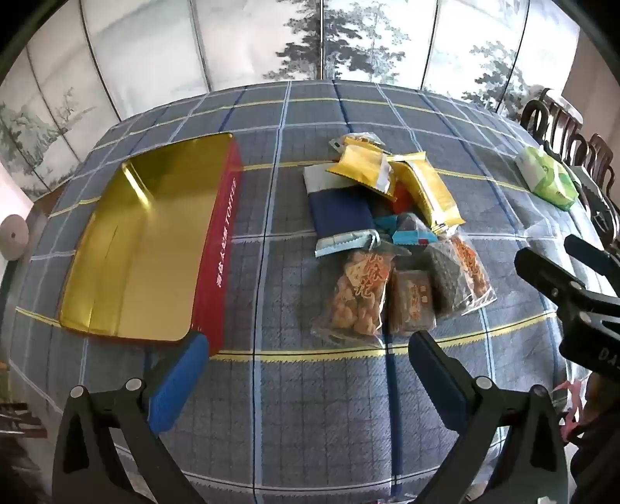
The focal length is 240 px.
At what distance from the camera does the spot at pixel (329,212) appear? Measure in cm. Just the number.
21.6
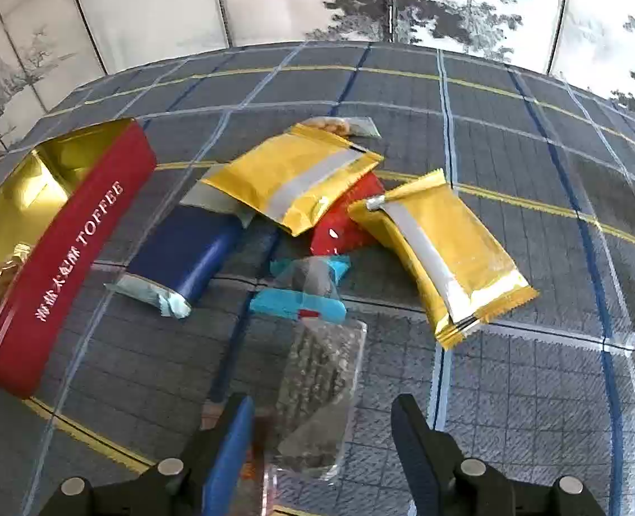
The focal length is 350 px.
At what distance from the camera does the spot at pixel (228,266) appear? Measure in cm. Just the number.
20.0
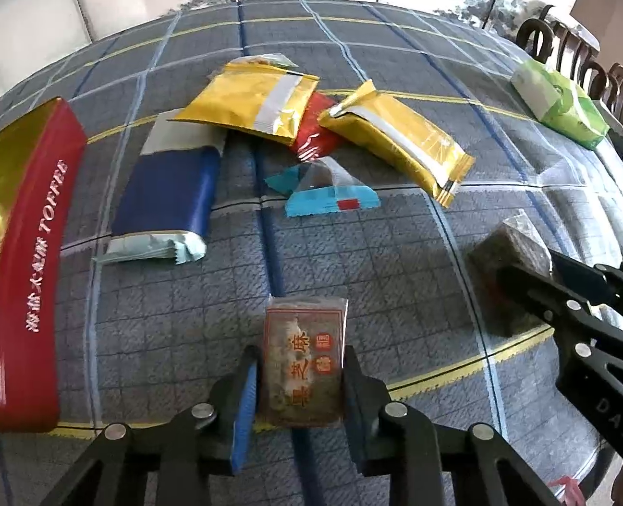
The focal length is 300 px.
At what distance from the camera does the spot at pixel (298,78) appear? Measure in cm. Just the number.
19.3
